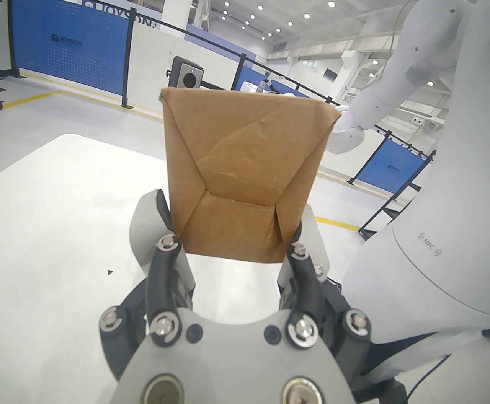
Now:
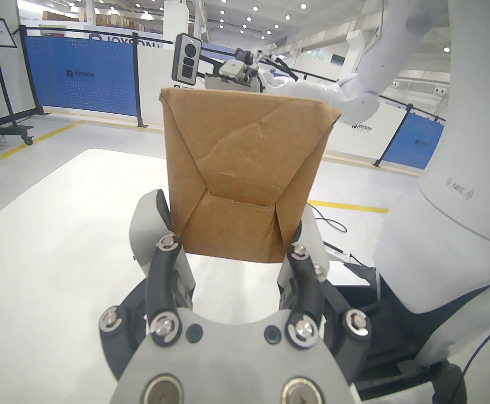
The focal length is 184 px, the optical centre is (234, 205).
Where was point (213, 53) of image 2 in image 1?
[212, 46]
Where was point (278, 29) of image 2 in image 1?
[279, 33]
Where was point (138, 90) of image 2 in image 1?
[127, 68]
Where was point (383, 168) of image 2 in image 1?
[355, 186]
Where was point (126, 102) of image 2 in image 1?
[112, 78]
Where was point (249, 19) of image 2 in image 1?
[252, 17]
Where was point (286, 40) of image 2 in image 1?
[285, 46]
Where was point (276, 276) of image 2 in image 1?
[254, 298]
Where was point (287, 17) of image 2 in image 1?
[289, 24]
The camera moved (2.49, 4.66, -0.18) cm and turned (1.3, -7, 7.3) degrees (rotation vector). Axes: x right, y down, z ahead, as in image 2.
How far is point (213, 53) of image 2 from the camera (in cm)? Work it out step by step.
Same point in image 1: (212, 46)
Lens distortion: too large to triangulate
Depth ≈ 236.3 cm
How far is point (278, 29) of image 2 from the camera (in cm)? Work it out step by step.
Same point in image 1: (279, 33)
Lens distortion: too large to triangulate
Depth ≈ 509.2 cm
